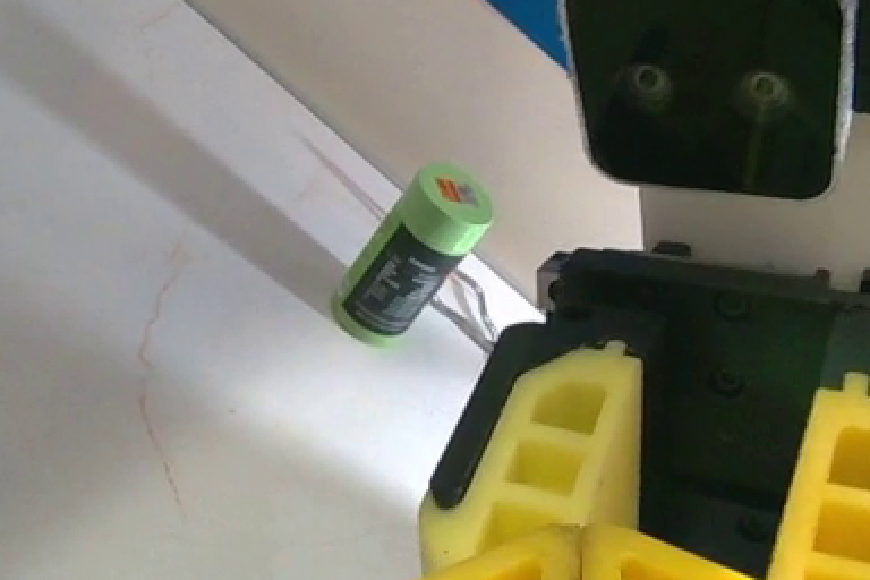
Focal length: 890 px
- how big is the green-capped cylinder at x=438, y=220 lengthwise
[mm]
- 116 mm
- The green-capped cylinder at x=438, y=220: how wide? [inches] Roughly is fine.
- 2 in
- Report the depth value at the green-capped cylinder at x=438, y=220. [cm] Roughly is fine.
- 48 cm
